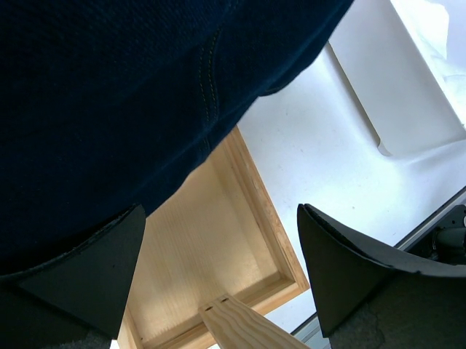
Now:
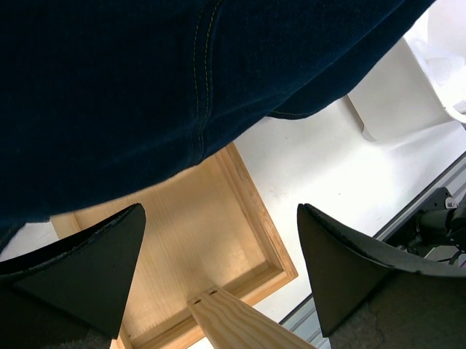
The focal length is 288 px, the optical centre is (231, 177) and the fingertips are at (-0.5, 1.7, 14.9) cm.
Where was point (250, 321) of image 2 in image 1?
[260, 329]
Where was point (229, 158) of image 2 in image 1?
[244, 168]
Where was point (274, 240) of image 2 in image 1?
[287, 251]
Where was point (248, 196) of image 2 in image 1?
[262, 206]
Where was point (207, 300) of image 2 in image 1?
[218, 307]
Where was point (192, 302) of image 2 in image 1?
[204, 308]
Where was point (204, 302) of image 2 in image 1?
[215, 309]
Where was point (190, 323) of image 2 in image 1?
[201, 329]
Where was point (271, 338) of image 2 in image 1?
[281, 346]
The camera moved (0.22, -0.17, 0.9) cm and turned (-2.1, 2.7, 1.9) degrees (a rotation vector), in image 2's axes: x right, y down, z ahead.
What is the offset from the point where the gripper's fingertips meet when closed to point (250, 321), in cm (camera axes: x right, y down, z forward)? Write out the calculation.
In image 1: (260, 329)
Lens distortion: small
Corrected for the turn = (260, 329) rotated by (2.1, -2.7, -1.9) degrees = (251, 314)
Shift in y = 314 - 321 = -7 px, too small to triangulate
Estimated depth: about 23.7 cm
Right of the camera: about 1.6 cm
Down from the camera: about 12.0 cm
Offset = (right, down, depth) - fingertips = (1.6, 12.0, 23.7) - (-0.5, 1.7, 14.9) = (2.1, 10.3, 8.8) cm
Between the fingers? no
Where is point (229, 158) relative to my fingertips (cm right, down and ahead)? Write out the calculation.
In image 1: (244, 168)
Lens distortion: small
Corrected for the turn = (244, 168) rotated by (2.1, -2.7, -1.9) degrees = (230, 157)
Shift in x = 230 - 229 = 1 px, too small to triangulate
Estimated depth: about 40.7 cm
Right of the camera = (x - centre x) * depth / focal length = (229 - 231) * 40.7 / 288 = -0.3 cm
Down from the camera = (y - centre y) * depth / focal length = (158 - 177) * 40.7 / 288 = -2.7 cm
Offset = (right, down, depth) - fingertips = (-0.3, -2.7, 40.7) - (-0.5, 1.7, 14.9) = (0.2, -4.4, 25.8) cm
Between the fingers? no
